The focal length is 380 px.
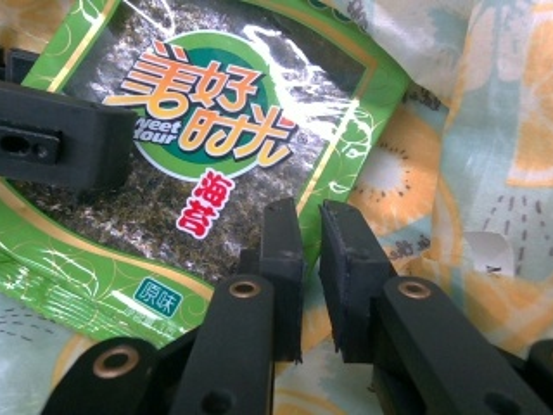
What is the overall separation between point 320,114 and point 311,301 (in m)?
0.061

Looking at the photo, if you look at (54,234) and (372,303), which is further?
(54,234)

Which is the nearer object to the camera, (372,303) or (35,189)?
(372,303)

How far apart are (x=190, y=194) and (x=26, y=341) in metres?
0.073

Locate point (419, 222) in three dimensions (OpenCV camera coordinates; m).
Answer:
(0.046, 0.005, 0.121)

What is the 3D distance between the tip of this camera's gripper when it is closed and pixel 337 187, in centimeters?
1.6

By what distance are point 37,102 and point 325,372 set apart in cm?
10.8

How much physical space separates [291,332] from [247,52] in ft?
0.322

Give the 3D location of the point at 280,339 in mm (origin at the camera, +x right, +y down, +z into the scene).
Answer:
(1, 27, 76)

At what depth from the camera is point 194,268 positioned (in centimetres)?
11.9

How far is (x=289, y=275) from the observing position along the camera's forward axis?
0.243 ft

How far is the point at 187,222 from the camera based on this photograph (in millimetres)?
124

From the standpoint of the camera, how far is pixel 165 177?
127mm

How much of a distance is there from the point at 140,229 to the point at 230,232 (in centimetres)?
3.3

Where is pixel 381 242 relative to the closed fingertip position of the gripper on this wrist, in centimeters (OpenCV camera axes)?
(2.5, 0.5, 0.9)

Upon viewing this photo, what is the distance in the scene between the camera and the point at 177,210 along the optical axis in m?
0.125

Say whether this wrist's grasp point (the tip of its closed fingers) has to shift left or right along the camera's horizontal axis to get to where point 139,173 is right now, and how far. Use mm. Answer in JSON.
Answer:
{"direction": "left", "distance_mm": 56}

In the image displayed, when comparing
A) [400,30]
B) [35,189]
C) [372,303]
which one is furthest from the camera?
[35,189]

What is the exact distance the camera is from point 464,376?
0.049 m

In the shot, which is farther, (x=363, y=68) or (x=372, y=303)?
(x=363, y=68)

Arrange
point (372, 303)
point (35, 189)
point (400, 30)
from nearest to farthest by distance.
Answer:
point (372, 303), point (400, 30), point (35, 189)

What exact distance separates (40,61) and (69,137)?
67 millimetres

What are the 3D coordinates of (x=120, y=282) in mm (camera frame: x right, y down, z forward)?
(-51, 24, 122)

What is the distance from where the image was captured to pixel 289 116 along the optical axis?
4.94 inches

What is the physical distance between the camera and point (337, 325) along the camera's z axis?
7.8 cm

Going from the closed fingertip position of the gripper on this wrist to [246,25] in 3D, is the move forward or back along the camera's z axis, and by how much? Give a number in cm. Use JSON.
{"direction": "forward", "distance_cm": 2.1}

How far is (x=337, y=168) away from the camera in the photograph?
0.388 feet
